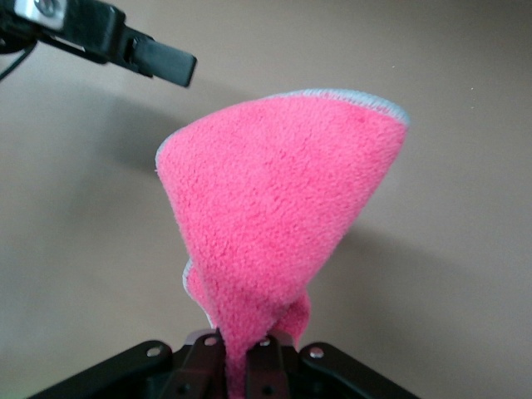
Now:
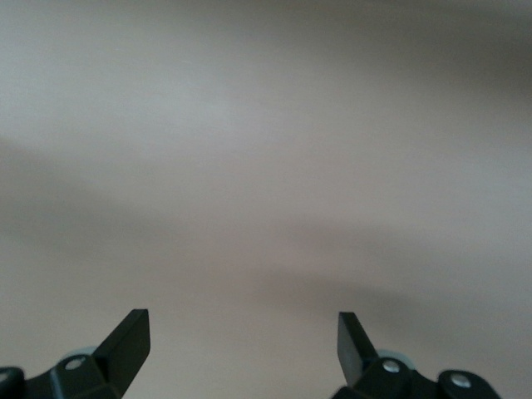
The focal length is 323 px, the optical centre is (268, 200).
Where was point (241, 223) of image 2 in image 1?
[510, 275]
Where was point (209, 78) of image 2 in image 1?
[501, 105]
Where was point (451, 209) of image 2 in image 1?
out of view
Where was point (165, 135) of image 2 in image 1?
[431, 158]
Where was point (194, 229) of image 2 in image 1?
[445, 270]
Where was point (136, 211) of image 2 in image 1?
[375, 234]
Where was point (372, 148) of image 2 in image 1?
out of view
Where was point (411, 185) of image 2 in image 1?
out of view
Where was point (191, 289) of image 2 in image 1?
[424, 340]
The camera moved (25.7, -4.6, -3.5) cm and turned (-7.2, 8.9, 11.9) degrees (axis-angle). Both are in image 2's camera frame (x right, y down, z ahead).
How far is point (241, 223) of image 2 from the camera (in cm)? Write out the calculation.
In image 1: (510, 275)
Lens distortion: small
With the camera's turn undone = (510, 275) rotated by (7.2, -8.9, -11.9) degrees = (442, 188)
Parallax in x = 442 - 241 = 201 px
Pixels from centre = 442 - 268 = 174 px
Depth = (focal length × move right - pixels from centre × move ahead) / parallax = (323 × 25.7 - 174 × (-3.5)) / 201 = (8301.1 - (-609)) / 201 = 8910.1 / 201 = 44.3 cm
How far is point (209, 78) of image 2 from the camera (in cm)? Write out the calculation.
In image 1: (501, 105)
Lens distortion: small
With the camera's turn undone = (501, 105) rotated by (7.2, -8.9, -11.9) degrees = (415, 30)
Parallax in x = 415 - 209 = 206 px
Pixels from centre = 415 - 268 = 147 px
Depth = (focal length × move right - pixels from centre × move ahead) / parallax = (323 × 25.7 - 147 × (-3.5)) / 206 = (8301.1 - (-514.5)) / 206 = 8815.6 / 206 = 42.8 cm
